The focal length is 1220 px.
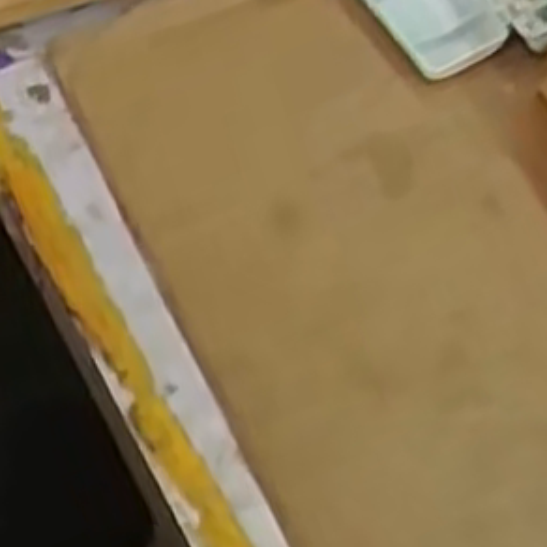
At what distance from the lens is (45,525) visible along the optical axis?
630 mm

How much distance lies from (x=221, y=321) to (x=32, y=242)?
0.269 ft

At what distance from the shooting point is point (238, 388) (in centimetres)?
46.8

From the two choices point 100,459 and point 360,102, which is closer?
point 360,102

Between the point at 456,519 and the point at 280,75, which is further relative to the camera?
the point at 280,75

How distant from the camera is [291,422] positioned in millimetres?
459

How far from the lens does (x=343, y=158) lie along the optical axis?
509 mm

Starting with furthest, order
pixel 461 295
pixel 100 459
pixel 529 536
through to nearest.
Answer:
1. pixel 100 459
2. pixel 461 295
3. pixel 529 536

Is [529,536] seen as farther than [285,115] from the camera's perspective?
No

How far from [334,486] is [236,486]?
0.117 feet

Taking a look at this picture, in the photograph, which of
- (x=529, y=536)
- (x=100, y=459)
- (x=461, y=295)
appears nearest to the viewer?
(x=529, y=536)

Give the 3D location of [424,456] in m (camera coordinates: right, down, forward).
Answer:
(0.056, 0.068, 0.455)

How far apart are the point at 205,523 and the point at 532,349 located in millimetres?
146

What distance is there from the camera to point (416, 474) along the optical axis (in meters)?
0.451

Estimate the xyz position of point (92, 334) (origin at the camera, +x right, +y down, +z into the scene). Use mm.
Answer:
(-69, 23, 466)

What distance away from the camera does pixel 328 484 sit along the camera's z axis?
1.466 feet

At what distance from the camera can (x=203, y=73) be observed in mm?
524

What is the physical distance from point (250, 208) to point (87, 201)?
0.068 m

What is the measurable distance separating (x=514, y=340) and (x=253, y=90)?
0.151 m

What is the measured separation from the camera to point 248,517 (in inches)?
17.39

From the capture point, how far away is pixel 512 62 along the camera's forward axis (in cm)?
53.6

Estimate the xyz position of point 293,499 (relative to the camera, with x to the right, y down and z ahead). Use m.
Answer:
(0.007, 0.082, 0.445)

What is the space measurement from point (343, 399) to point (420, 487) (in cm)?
4.3
